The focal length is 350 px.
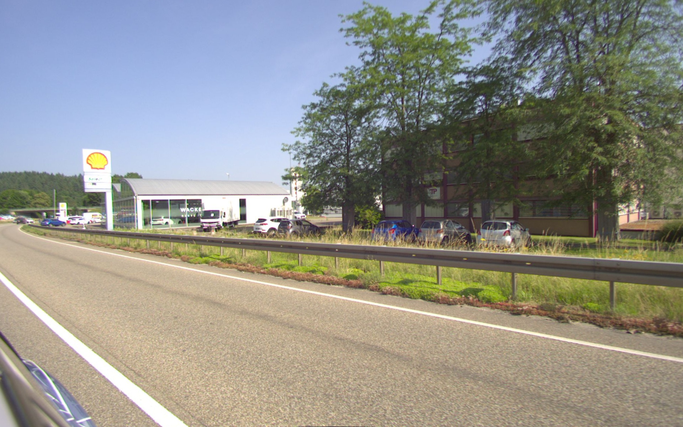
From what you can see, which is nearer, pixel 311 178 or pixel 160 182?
pixel 311 178

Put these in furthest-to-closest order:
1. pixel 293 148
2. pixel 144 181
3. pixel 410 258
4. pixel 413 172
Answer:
pixel 144 181, pixel 293 148, pixel 413 172, pixel 410 258

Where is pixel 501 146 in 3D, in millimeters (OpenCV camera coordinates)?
(9035, -3525, 19432)

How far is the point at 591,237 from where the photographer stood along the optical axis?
997 inches

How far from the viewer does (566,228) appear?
26481 millimetres

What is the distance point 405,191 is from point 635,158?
1271 cm

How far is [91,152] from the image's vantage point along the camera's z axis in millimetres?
29360

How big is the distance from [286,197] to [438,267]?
156ft

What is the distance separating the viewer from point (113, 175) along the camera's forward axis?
3046cm

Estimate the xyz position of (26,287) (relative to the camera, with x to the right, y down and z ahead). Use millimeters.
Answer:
(-6969, 1639, 7994)

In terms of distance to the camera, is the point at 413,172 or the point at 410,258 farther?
the point at 413,172

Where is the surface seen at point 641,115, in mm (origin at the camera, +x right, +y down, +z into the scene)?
(13194, -4065, 15323)

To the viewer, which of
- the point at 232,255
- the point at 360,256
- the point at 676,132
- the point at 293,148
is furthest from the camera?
the point at 293,148

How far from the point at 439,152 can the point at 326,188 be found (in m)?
10.0

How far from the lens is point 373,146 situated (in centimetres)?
2674

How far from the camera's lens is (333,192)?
28.5 meters

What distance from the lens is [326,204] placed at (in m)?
28.3

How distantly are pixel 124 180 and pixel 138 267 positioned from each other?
40841mm

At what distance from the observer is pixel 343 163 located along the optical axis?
2870cm

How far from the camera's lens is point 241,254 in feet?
36.9

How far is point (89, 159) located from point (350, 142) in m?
22.0

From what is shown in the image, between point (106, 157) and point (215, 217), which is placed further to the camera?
point (215, 217)

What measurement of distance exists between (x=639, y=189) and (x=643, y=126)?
2766 millimetres
